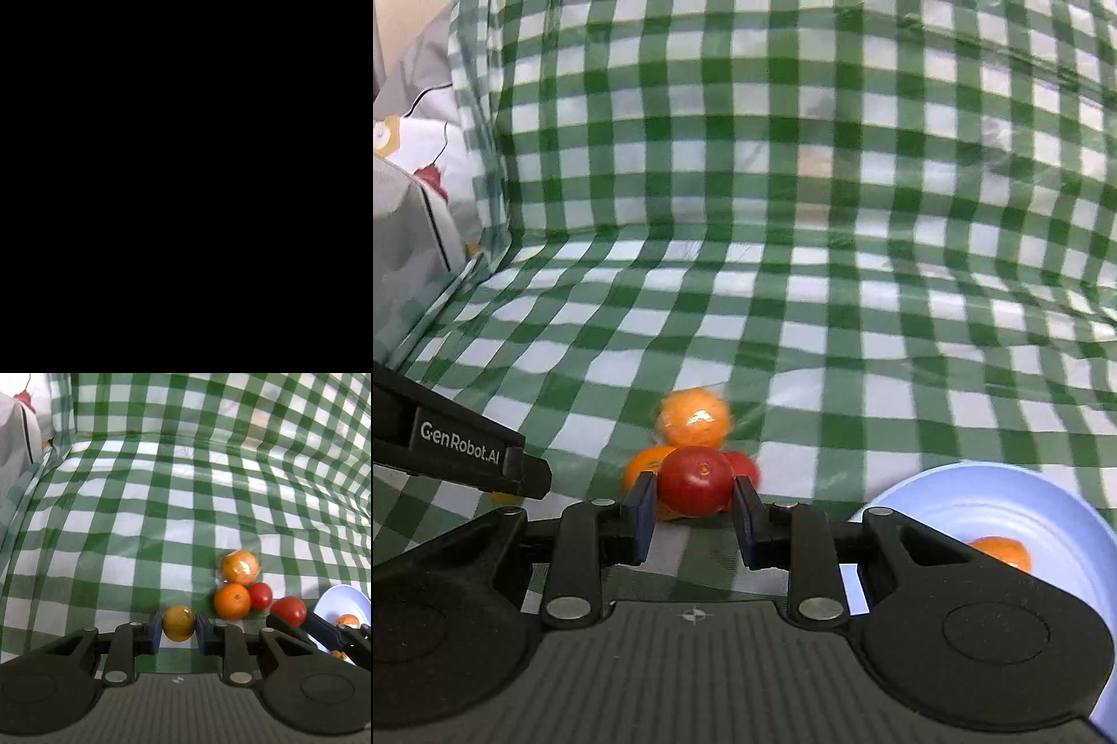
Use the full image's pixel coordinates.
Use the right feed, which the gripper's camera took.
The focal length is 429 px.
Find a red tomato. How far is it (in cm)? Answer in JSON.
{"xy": [697, 480], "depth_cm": 13.6}
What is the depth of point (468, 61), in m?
0.324
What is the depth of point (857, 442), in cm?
23.3
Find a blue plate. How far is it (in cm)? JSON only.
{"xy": [1002, 497], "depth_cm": 17.9}
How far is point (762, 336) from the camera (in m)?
0.307
